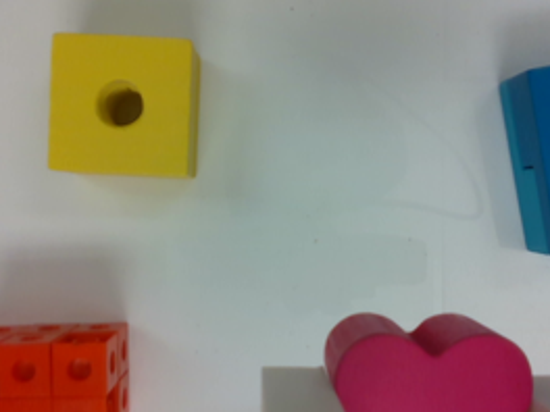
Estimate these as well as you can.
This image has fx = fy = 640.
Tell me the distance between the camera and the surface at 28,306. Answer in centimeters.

It's about 26.0 cm away.

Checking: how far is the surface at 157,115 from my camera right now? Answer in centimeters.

About 23.2 cm.

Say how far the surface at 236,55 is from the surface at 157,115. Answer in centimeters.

Best guess: 4.9 cm.

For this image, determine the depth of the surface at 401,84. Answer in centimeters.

26.4 cm or so.

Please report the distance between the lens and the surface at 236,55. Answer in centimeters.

About 26.2 cm from the camera.

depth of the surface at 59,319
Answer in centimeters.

It's roughly 26.1 cm from the lens.

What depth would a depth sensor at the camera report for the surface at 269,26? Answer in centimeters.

Somewhere near 26.2 cm.

